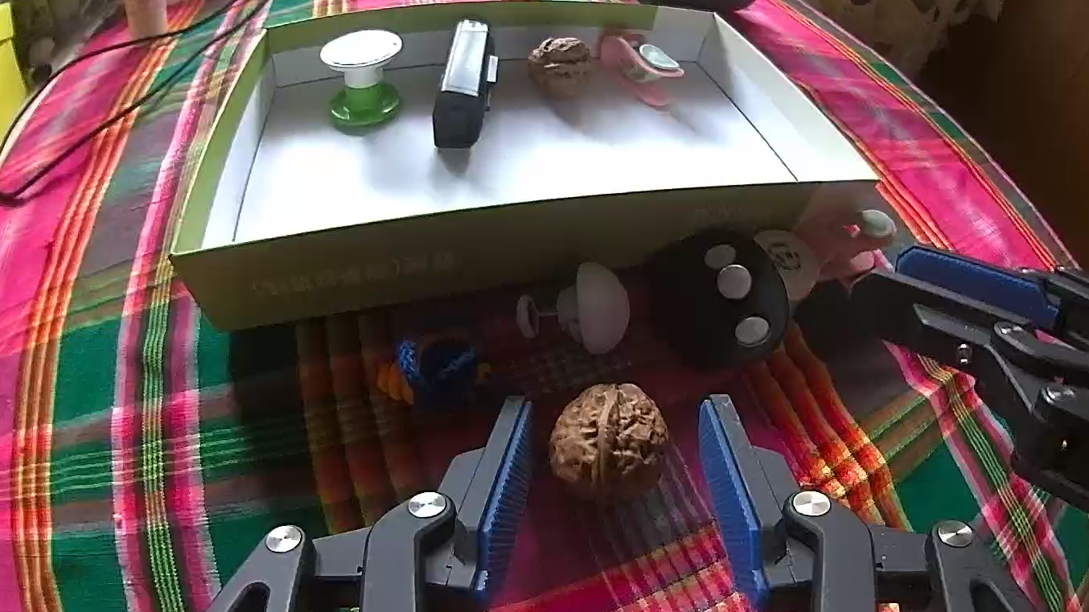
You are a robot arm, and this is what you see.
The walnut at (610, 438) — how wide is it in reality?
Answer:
Around 1 in across.
